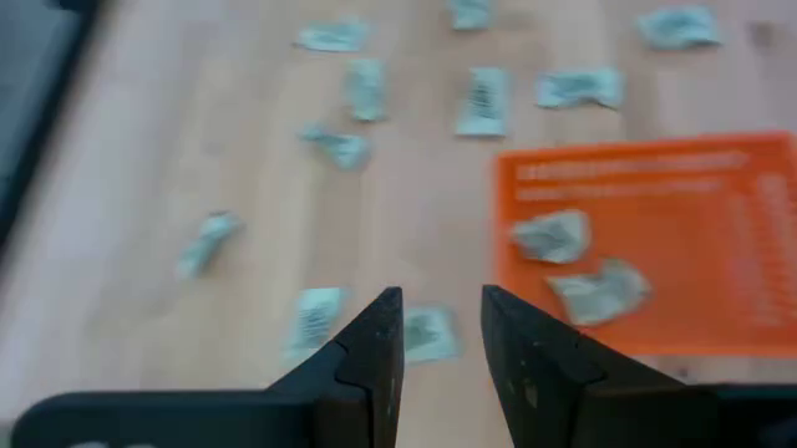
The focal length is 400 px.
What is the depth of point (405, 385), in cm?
25.9
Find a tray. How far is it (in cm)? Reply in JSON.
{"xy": [648, 237], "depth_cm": 25.4}
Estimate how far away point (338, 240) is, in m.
0.304
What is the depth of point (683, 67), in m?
0.290
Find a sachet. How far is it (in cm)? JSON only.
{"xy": [427, 335], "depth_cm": 26.1}
